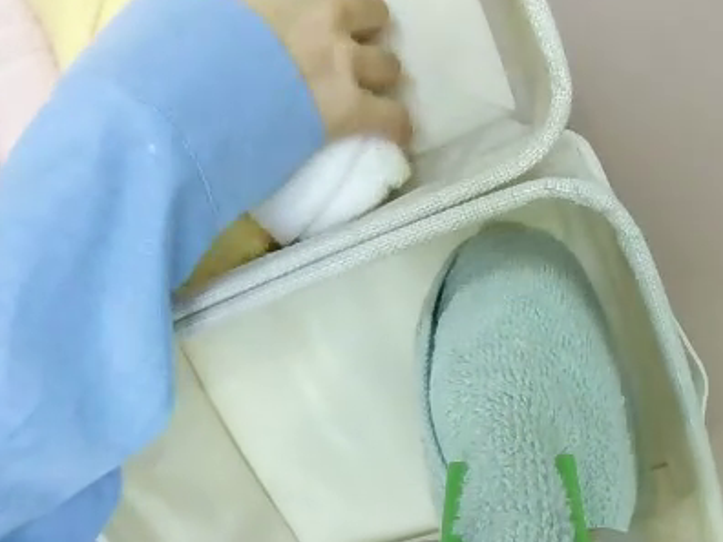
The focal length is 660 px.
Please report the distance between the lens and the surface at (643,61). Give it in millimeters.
About 308 millimeters
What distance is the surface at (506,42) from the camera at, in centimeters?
About 31 centimeters
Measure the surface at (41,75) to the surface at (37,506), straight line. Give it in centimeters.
About 20 centimeters
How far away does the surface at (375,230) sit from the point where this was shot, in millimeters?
About 222 millimeters
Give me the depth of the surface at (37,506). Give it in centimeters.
About 21 centimeters
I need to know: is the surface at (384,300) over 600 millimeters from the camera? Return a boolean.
False
